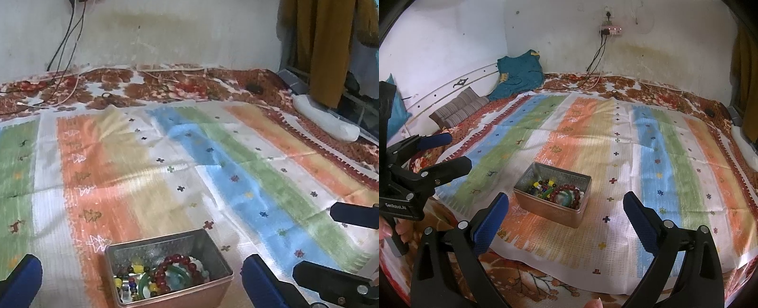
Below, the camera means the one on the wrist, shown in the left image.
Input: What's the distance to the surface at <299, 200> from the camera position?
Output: 0.548 meters
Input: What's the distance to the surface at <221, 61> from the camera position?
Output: 1.344 meters
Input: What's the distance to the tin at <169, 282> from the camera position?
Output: 0.301 meters
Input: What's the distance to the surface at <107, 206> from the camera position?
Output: 0.434 meters
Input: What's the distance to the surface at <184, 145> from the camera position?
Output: 0.672 meters
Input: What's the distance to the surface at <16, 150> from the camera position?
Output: 0.534 meters
